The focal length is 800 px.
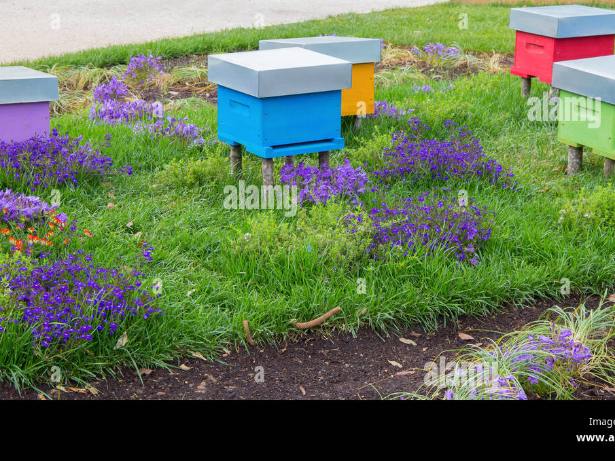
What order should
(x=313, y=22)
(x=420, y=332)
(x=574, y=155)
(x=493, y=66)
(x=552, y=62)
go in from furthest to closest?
(x=313, y=22) → (x=493, y=66) → (x=552, y=62) → (x=574, y=155) → (x=420, y=332)

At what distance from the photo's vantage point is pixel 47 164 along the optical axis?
5.20 m

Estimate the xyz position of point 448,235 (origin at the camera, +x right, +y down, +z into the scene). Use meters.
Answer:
(0.78, 0.03, 4.49)

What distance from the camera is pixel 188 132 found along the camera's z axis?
6261mm

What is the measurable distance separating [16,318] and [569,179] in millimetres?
3936

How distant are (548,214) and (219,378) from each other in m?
2.58

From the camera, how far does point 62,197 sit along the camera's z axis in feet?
16.7

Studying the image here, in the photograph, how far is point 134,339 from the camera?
3.64 metres

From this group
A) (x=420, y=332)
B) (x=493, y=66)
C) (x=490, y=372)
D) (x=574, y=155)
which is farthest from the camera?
(x=493, y=66)

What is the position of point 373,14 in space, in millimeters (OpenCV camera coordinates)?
(1064, -3500, 13116)

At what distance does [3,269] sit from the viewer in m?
3.66

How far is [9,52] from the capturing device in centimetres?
1012

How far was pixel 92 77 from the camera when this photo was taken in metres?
8.41

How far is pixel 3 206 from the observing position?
4469 mm

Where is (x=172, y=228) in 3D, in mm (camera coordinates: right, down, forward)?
(-810, -12, 4804)

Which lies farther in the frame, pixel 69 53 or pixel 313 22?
pixel 313 22

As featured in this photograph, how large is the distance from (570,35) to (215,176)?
3.51 metres

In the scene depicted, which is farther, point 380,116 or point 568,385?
point 380,116

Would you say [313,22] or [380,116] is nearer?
[380,116]

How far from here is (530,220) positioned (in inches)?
197

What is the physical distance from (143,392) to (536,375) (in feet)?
5.45

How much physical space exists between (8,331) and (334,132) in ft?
8.69

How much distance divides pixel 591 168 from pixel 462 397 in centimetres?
336
